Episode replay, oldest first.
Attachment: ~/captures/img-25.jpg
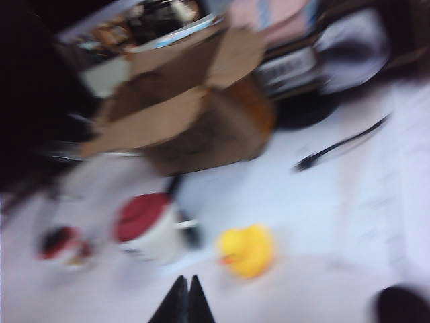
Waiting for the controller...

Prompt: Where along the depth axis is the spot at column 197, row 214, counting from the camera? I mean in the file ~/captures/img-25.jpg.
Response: About 384 millimeters

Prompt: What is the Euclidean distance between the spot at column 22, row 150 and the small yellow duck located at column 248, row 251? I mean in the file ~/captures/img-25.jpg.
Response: About 604 millimeters

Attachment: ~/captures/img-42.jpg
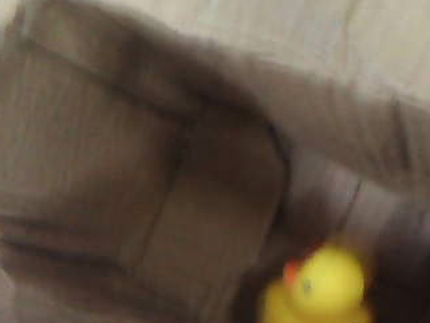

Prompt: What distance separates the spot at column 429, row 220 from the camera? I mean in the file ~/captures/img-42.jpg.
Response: About 256 millimeters

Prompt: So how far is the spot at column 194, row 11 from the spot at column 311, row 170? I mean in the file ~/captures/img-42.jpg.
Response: About 129 millimeters

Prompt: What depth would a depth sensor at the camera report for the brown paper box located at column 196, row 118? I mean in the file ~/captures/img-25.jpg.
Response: About 323 millimeters

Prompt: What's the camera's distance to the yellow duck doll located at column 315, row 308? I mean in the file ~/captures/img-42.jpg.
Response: About 235 millimeters

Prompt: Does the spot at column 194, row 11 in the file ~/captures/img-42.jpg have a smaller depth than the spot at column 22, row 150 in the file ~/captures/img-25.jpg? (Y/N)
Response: Y

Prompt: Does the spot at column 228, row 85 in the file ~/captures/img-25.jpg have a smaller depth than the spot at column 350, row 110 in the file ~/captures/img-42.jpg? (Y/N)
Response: N

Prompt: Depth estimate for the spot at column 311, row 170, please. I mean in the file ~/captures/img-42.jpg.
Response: About 277 millimeters

